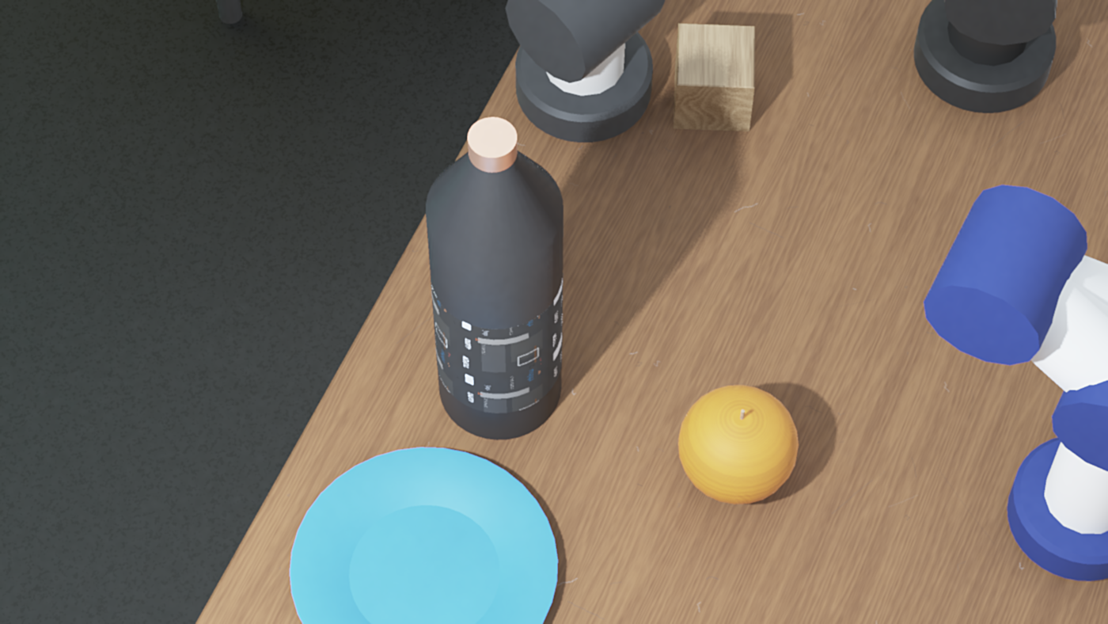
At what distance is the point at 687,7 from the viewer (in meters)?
1.95

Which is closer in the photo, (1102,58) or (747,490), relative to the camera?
(747,490)

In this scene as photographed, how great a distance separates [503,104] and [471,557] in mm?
385

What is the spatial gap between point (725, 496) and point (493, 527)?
16.2 cm

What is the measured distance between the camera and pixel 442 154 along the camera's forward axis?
2899 mm

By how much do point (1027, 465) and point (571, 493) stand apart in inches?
12.45

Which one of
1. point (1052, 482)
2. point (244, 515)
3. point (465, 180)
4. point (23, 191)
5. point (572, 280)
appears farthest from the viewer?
point (23, 191)

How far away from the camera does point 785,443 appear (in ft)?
5.53

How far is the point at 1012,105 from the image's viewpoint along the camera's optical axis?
189.5cm

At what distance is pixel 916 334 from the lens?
5.910ft

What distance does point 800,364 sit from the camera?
5.867 ft

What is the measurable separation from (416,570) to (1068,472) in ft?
1.46

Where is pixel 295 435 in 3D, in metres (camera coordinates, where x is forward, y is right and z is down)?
(2.708, -0.282, 0.135)

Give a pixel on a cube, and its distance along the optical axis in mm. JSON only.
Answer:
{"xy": [714, 77], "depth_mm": 1848}

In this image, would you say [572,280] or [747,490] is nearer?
[747,490]

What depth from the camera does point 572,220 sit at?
6.073 feet

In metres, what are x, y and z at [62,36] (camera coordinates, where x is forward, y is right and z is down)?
(2.985, -0.592, -0.331)

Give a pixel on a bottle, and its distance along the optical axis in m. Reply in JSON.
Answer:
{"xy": [496, 286], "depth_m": 1.577}

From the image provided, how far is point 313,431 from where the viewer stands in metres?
1.76
